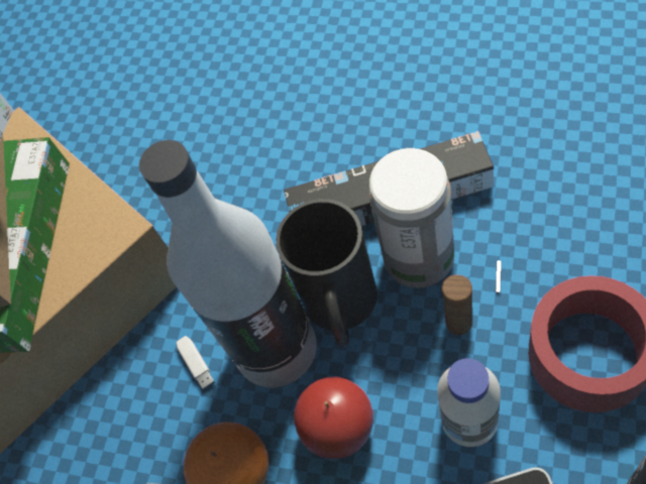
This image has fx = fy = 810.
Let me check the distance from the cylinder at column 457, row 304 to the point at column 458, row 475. 13.9 cm
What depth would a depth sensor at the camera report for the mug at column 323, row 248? 73.6 cm
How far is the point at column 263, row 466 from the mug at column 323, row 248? 20.0 cm
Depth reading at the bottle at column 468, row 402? 59.1 cm
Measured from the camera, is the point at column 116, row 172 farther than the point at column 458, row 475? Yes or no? yes
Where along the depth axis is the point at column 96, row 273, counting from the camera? 68.9 cm
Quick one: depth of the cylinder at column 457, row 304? 65.5 cm
